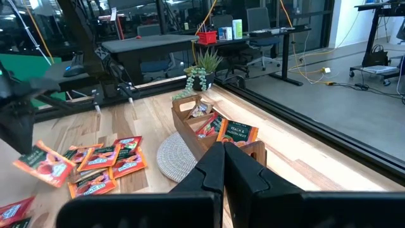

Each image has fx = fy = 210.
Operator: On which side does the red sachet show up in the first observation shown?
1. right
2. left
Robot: 2. left
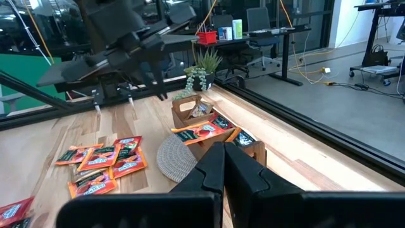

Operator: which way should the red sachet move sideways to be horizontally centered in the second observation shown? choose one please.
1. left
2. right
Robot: 2. right
